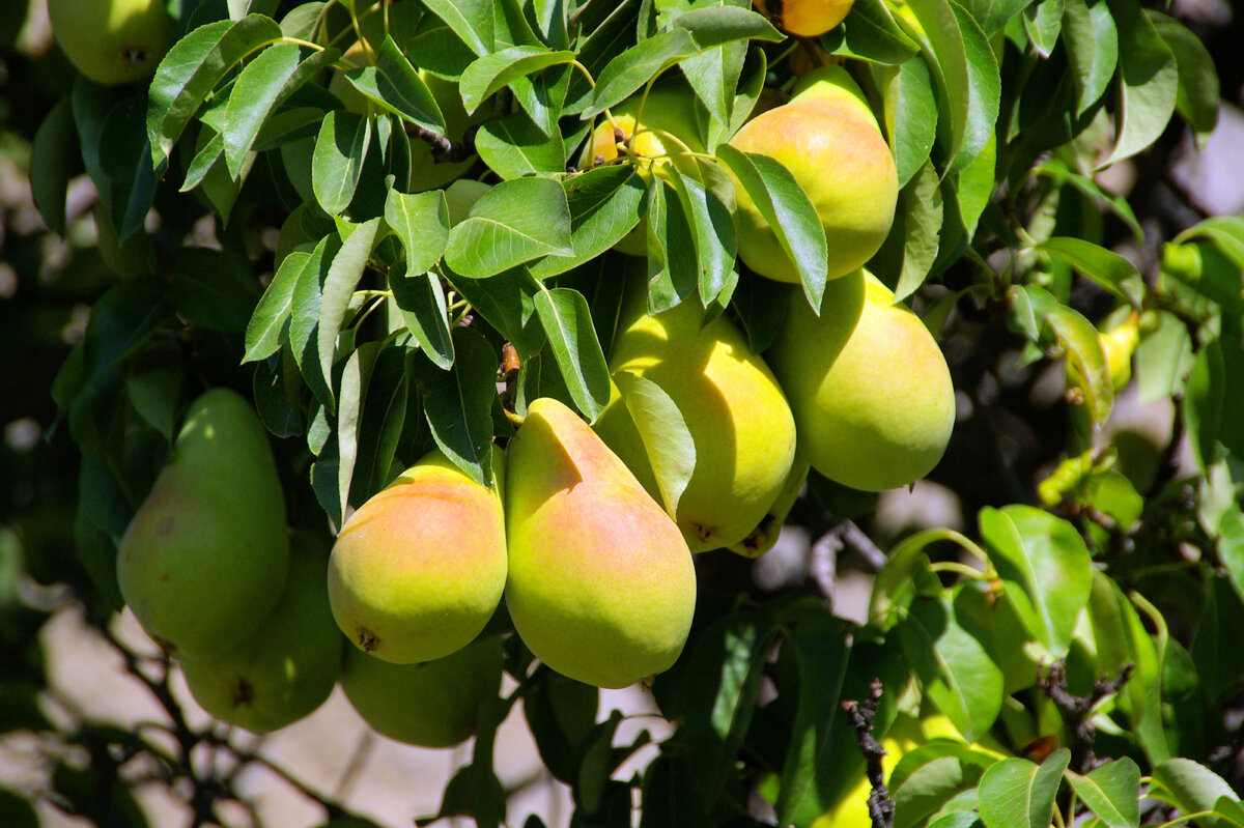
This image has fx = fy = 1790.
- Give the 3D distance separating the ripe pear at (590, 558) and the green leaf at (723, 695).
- The vector from the ripe pear at (590, 558) to the green leaf at (723, 695) has a length of 209 millimetres.
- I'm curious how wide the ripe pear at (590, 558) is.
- The span of the ripe pear at (590, 558) from edge to edge is 57 millimetres.
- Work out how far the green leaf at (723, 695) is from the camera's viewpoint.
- The depth of the green leaf at (723, 695) is 742 millimetres.
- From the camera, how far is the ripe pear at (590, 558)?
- The depth of the ripe pear at (590, 558) is 553 millimetres.
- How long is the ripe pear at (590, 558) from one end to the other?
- End to end, the ripe pear at (590, 558) spans about 93 millimetres.
